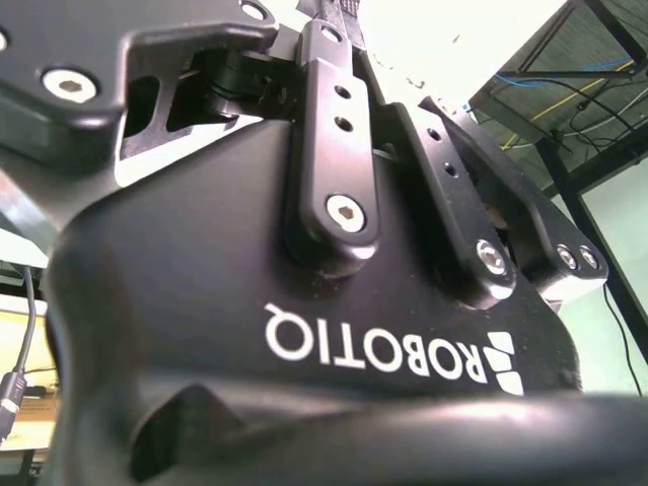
**What's the camera's distance to point (x=452, y=206)?
A. 3.6 inches
B. 2.0 inches
C. 1.1 inches
D. 6.7 inches**
A. 3.6 inches

**From point (x=515, y=28), how far is point (x=210, y=120)?
A. 4.2 inches
B. 19.7 inches
C. 9.1 inches**
C. 9.1 inches

**Along the viewing direction, how far away is point (x=240, y=322)?
A. 0.7 inches
B. 0.4 inches
C. 2.4 inches
D. 1.3 inches**
C. 2.4 inches

**Is point (x=515, y=28) more in the foreground than point (x=305, y=224)?
A. Yes
B. No**
B. No

**Am I right that point (x=97, y=315) is closer to the camera than point (x=210, y=120), or not?
A. Yes
B. No**
A. Yes

**So how far away from us is point (x=362, y=317) in this picture?
A. 1.3 inches
B. 2.8 inches**
B. 2.8 inches

